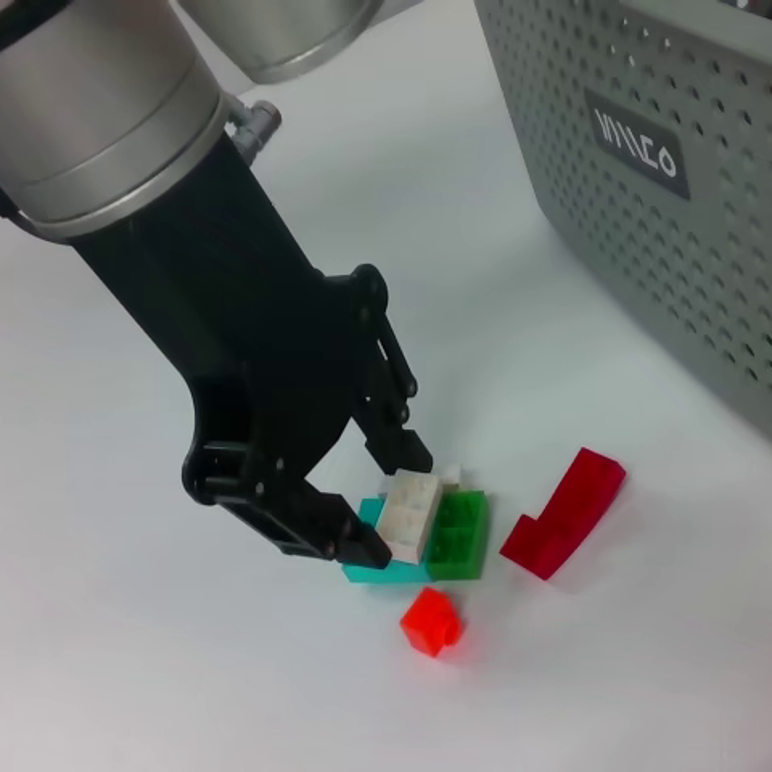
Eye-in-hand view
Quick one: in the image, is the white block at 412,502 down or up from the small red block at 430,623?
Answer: up
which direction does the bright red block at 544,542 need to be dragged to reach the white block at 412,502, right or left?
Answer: left
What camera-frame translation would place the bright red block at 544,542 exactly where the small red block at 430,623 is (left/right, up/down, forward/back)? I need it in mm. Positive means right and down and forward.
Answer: -38, +24, -10
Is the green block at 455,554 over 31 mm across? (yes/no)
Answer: no
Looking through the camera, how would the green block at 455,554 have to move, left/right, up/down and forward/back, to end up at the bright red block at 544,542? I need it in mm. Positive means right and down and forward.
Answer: +28, -6, -13
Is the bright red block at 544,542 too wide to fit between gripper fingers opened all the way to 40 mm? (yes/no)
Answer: no
